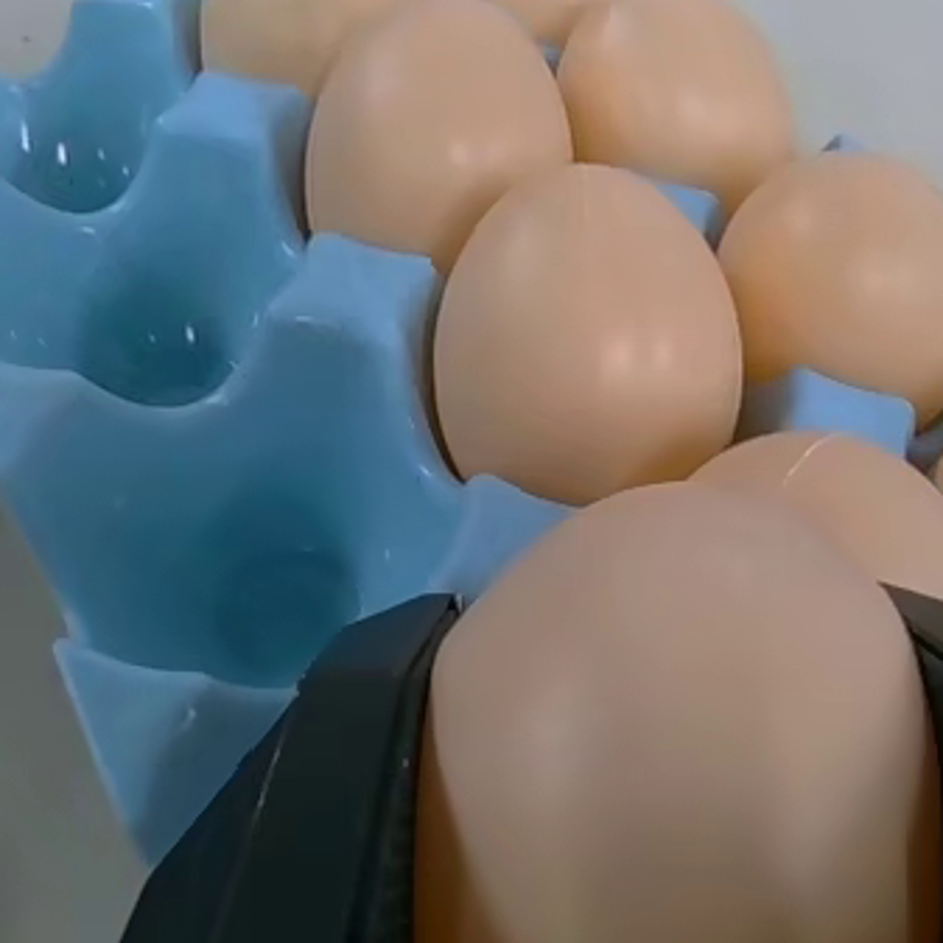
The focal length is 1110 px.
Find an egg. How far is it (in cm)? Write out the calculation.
Pixel: (437, 107)
Endpoints: (318, 227), (529, 40)
Size in the image = √((529 − 318)² + (227 − 40)²) = 282 px
Physical size ≈ 4.2 cm
Distance from the camera = focal length × physical size / size in the image = 1110 × 4.2 / 282 = 16.5 cm
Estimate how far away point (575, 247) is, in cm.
13.0
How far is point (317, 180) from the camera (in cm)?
15.9
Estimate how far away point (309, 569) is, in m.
0.144
